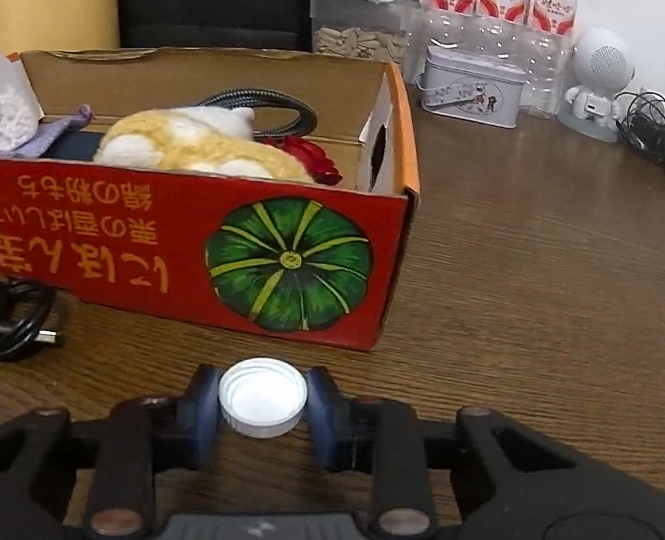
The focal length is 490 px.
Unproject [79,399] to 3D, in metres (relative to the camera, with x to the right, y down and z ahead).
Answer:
(-0.090, 0.048, 0.156)

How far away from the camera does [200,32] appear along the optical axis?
1.618ft

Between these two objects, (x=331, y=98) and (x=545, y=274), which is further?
(x=331, y=98)

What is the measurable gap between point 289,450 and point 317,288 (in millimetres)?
58

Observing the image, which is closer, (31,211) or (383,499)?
(383,499)

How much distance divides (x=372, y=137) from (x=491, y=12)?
12.28 inches

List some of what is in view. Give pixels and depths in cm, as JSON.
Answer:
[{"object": "desk", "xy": [558, 315], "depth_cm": 23.0}, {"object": "white bottle cap", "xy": [261, 405], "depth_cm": 12.6}]

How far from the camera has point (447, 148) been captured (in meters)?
0.402

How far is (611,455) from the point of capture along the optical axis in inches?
6.34

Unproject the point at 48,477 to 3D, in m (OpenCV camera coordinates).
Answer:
(-0.046, 0.035, 0.066)

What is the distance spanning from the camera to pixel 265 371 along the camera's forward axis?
135 millimetres

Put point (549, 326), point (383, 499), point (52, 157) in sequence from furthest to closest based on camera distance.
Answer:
point (52, 157), point (549, 326), point (383, 499)

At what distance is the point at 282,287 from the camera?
0.177 metres

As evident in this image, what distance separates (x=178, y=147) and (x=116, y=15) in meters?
0.383

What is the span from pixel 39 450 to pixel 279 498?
3.48 inches

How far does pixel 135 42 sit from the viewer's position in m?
0.511

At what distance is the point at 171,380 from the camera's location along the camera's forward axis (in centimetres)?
17.0

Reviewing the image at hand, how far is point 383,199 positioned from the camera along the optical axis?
0.153 meters
